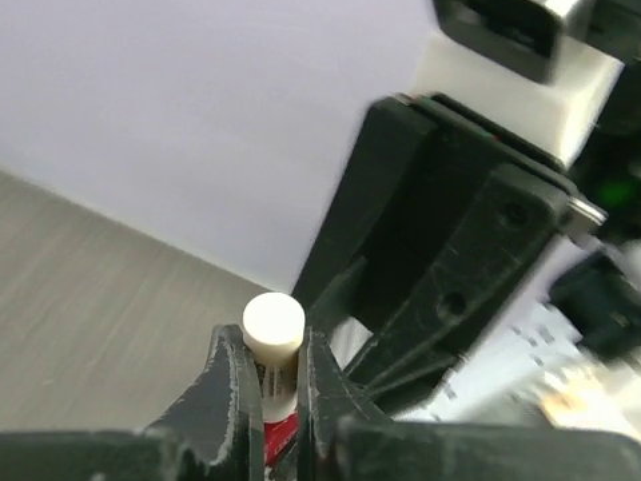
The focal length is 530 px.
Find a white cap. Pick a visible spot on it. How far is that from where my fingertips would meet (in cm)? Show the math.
Where the fingertips would meet: at (277, 338), depth ≈ 14.9 cm
White cap: at (275, 318), depth ≈ 12.0 cm
Forward = object depth − fingertip depth = 12.0 − 14.9 = -2.9 cm
Right of the fingertips ≈ 0.0 cm
Down from the fingertips ≈ -0.8 cm
Straight-line distance = √(forward² + right² + down²) = √((-2.9)² + 0.0² + (-0.8)²) = 3.0 cm
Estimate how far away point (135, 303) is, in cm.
70.2
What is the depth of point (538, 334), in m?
0.485
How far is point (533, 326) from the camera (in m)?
0.489
